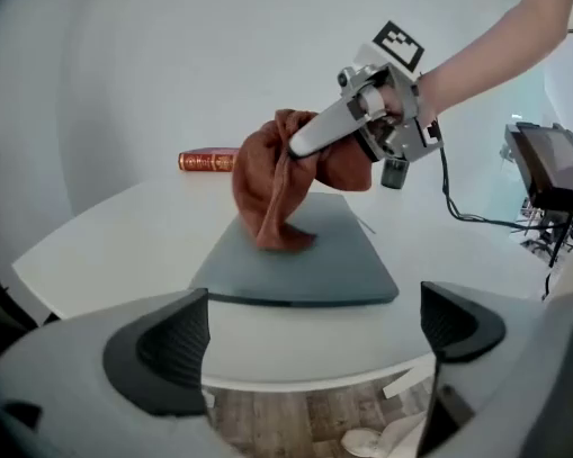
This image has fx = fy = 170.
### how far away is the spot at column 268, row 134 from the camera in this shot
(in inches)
6.1 inches

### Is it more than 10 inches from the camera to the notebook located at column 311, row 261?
no

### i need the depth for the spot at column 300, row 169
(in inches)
6.3 inches

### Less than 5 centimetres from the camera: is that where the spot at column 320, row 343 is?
no

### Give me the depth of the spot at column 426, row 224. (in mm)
235 millimetres

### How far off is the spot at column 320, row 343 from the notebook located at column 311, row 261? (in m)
0.070 metres

